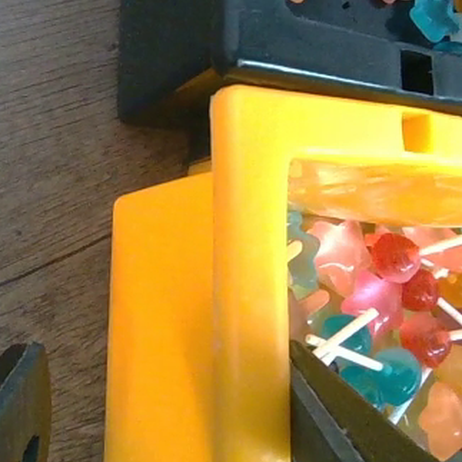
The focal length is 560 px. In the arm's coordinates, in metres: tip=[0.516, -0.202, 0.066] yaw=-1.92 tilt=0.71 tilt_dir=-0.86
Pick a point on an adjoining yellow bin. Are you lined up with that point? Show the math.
Adjoining yellow bin: at (199, 369)
Where the gripper would land, going straight down: (156, 375)
Error right in the picture ≈ 0.009 m
Error up in the picture ≈ 0.000 m
Picture right, in the arm's axes = (cos(yaw), sin(yaw)) = (cos(-1.92), sin(-1.92)) = (-0.342, -0.940)
Picture up, in the arm's axes = (-sin(yaw), cos(yaw)) = (0.940, -0.342)
Move = error right × picture right + error up × picture up = 0.009 × (-0.342, -0.940) + 0.000 × (0.940, -0.342) = (-0.003, -0.008) m
New position = tip + move = (0.516, -0.202) + (-0.003, -0.008) = (0.513, -0.210) m
Length of the move = √((-0.003)² + (-0.008)²) = 0.009 m
Lined up (within 0.02 m)? 0.009 < 0.02, so yes
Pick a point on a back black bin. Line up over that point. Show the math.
Back black bin: at (209, 22)
Where the gripper would land, going straight down: (156, 375)
Error right in the picture ≈ 0.009 m
Error up in the picture ≈ 0.063 m
Picture right, in the arm's axes = (cos(yaw), sin(yaw)) = (cos(-1.92), sin(-1.92)) = (-0.342, -0.940)
Picture up, in the arm's axes = (-sin(yaw), cos(yaw)) = (0.940, -0.342)
Move = error right × picture right + error up × picture up = 0.009 × (-0.342, -0.940) + 0.063 × (0.940, -0.342) = (0.056, -0.030) m
New position = tip + move = (0.516, -0.202) + (0.056, -0.030) = (0.572, -0.232) m
Length of the move = √(0.056² + (-0.030)²) = 0.064 m
Lined up to begin with (within 0.02 m)? 0.064 ≥ 0.02, so no
